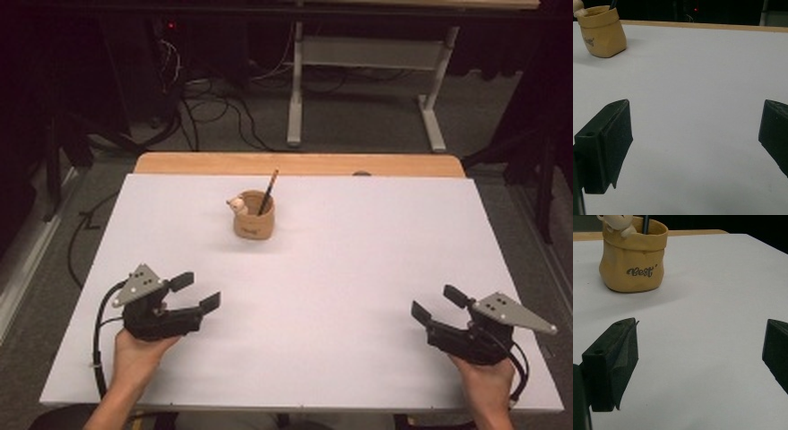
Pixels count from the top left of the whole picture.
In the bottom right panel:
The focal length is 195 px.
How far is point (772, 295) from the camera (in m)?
0.34
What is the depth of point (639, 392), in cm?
15.6
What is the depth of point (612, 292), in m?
0.25
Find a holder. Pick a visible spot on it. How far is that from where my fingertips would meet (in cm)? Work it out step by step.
Where the fingertips would meet: pixel (698, 335), depth ≈ 11.4 cm
Holder: pixel (632, 258), depth ≈ 22.6 cm
Ahead = object depth - fingertip depth = 22.6 - 11.4 = 11.2 cm
Right of the fingertips ≈ -6.7 cm
Down from the fingertips ≈ -8.3 cm
Distance = sqrt(ahead^2 + right^2 + down^2) = sqrt(11.2^2 + (-6.7)^2 + (-8.3)^2) = 15.5 cm
